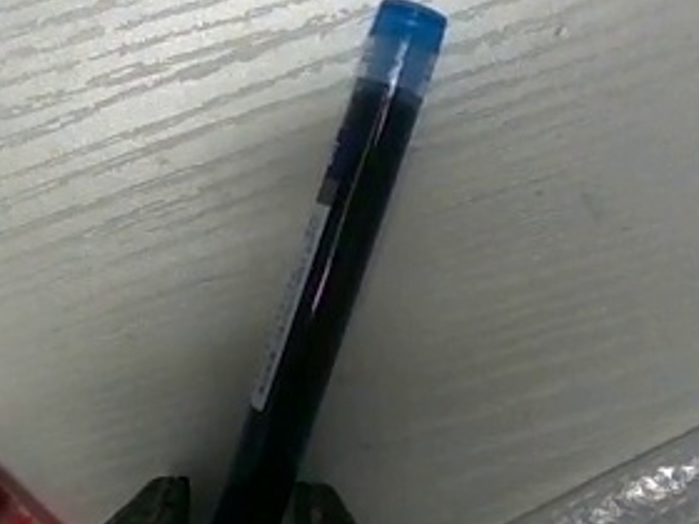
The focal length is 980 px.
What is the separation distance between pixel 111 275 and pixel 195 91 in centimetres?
2.9

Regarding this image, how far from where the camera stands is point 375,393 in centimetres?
14.5

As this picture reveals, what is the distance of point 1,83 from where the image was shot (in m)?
0.139

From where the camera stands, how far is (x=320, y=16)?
0.139 metres

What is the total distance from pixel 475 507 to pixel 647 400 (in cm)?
3.0

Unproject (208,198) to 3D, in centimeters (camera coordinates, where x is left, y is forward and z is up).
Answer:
(2.0, 14.2, 0.9)

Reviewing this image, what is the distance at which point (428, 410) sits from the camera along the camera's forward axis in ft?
0.478

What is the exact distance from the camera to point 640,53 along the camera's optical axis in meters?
0.141

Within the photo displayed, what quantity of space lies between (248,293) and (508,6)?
5.3cm

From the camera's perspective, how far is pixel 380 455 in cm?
14.6

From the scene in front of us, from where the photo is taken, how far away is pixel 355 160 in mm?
137

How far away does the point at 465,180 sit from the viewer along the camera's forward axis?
0.467 feet

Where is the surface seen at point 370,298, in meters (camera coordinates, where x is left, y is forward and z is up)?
(-0.003, 0.143, -0.005)

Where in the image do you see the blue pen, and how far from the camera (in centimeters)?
(330, 263), 13.9 centimeters
